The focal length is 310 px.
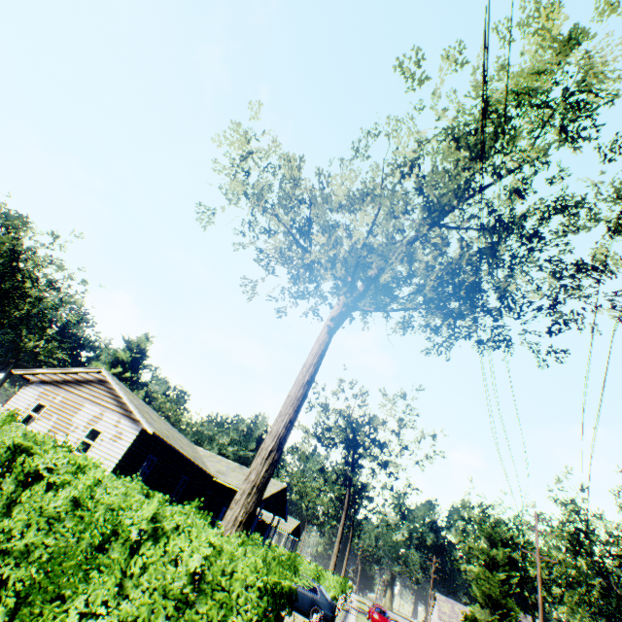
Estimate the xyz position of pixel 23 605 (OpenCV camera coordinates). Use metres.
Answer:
(-4.11, 4.22, 4.45)

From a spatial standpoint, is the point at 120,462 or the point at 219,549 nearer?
the point at 219,549

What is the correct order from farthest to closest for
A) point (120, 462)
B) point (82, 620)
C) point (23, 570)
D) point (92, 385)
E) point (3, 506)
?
1. point (92, 385)
2. point (120, 462)
3. point (3, 506)
4. point (23, 570)
5. point (82, 620)

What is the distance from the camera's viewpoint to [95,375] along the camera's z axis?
21188mm

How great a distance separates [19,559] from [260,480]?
4.35m

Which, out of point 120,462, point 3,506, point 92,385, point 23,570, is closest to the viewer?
point 23,570

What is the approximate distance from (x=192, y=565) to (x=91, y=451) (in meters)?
17.8

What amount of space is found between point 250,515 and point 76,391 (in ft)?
63.5

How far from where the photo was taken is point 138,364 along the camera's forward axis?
62375 millimetres

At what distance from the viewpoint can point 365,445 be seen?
4284 centimetres

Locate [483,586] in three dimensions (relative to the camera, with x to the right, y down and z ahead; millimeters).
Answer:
(21147, 33776, 38125)

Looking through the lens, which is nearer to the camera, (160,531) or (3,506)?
(160,531)

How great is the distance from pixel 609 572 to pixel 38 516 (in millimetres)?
58196

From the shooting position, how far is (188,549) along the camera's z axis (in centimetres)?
460

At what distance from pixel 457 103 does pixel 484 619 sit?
52848 mm

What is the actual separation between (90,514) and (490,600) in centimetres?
5267

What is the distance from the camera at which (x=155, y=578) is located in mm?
4254

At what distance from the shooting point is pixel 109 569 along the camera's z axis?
465 cm

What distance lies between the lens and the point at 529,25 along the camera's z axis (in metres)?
7.04

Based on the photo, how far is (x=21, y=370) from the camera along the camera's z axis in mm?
21453

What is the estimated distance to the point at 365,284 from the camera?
38.4 feet

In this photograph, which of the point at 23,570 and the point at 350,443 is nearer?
the point at 23,570

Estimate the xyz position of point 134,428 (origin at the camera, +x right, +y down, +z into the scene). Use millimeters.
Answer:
(-10413, 6913, 18359)
